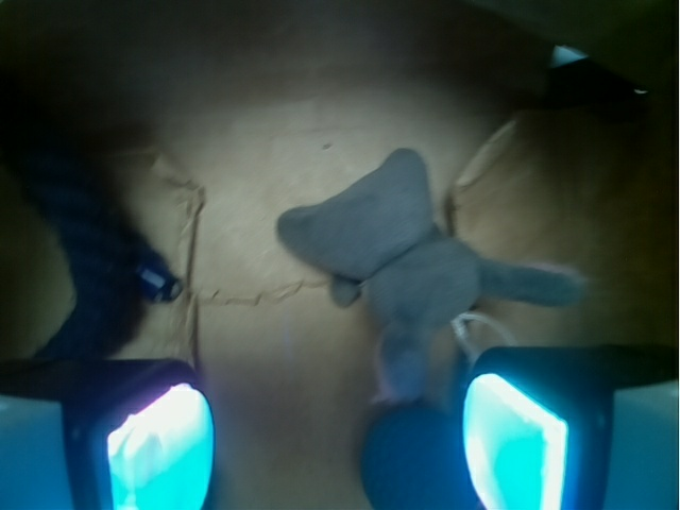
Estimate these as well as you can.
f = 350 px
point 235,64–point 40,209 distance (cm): 8
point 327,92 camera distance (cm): 13
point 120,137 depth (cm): 13
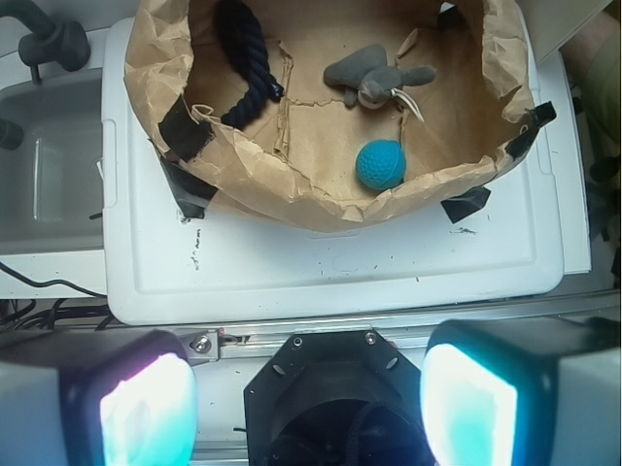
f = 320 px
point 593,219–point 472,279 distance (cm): 15
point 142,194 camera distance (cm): 30
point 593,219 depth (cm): 29
